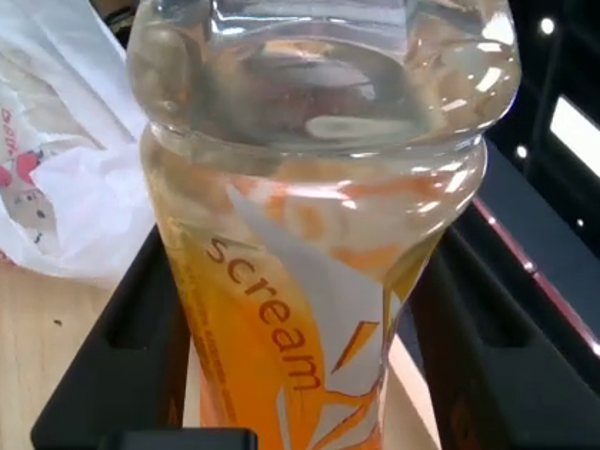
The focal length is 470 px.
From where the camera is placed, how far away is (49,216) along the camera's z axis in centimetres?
26.2

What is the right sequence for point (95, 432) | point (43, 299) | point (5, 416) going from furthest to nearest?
point (43, 299) → point (5, 416) → point (95, 432)

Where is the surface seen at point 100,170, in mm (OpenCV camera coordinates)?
(-130, -36, 299)

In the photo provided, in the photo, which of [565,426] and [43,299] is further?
[43,299]

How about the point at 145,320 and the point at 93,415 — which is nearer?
the point at 93,415

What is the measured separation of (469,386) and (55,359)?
256 mm

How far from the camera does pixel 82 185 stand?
0.28 metres

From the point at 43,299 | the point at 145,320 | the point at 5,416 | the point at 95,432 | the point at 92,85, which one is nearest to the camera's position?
the point at 95,432

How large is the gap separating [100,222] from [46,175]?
0.08 metres

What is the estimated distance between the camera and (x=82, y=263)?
0.754ft

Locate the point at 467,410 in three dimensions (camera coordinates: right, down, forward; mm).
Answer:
(28, 31, 80)

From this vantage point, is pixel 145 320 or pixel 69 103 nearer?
pixel 145 320

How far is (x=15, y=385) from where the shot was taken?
8.91 inches

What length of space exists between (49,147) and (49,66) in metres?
0.10

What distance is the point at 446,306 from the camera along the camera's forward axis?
0.09m

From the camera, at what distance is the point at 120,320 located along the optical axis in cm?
8.4

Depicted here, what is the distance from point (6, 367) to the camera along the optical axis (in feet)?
0.75

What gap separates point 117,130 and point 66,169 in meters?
0.15

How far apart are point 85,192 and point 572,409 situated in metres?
0.27

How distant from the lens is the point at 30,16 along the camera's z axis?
1.303ft

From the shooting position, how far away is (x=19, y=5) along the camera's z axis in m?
0.39

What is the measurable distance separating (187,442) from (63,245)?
199 millimetres

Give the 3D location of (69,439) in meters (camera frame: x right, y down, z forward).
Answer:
(-0.032, 0.030, 0.063)
